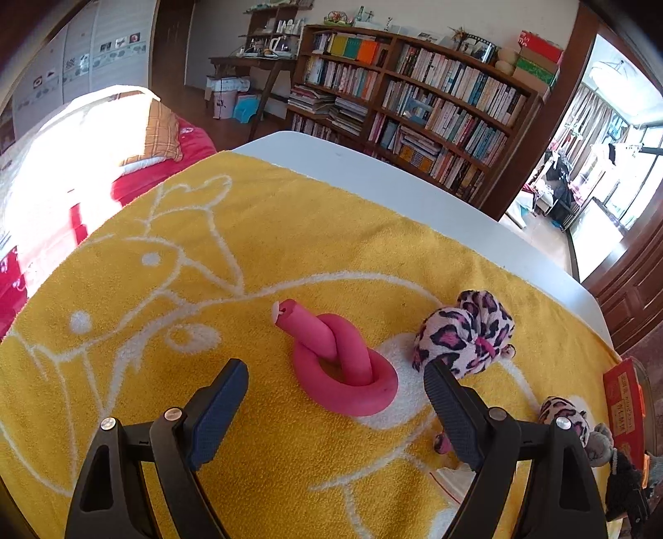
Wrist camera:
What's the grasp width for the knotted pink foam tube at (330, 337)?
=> 4.1 cm
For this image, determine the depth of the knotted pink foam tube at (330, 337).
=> 13.1 cm
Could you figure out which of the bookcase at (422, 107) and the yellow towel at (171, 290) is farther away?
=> The bookcase
